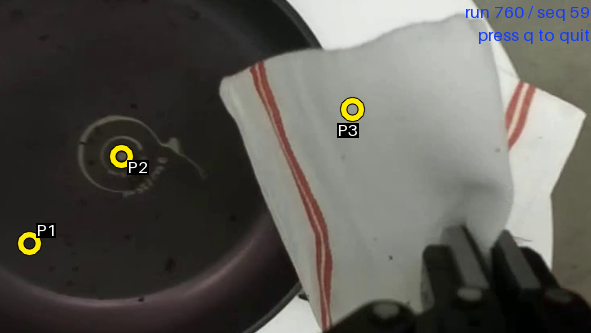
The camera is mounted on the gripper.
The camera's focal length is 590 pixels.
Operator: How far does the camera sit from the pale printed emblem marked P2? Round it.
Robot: About 45 cm
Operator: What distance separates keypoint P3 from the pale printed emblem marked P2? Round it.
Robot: About 31 cm
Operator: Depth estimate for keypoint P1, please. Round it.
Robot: About 45 cm
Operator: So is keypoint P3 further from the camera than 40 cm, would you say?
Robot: No
